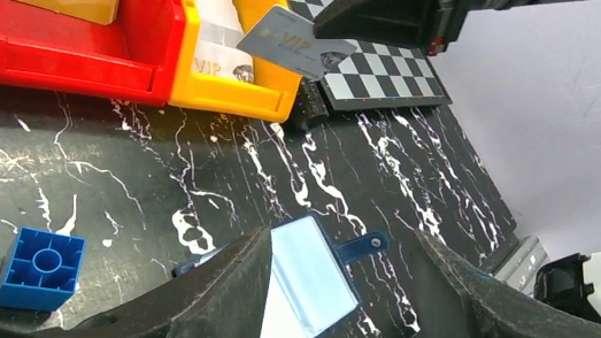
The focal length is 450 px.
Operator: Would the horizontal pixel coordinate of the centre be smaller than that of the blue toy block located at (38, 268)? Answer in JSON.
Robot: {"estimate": "no"}
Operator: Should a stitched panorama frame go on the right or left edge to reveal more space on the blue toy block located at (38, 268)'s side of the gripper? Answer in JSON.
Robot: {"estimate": "left"}
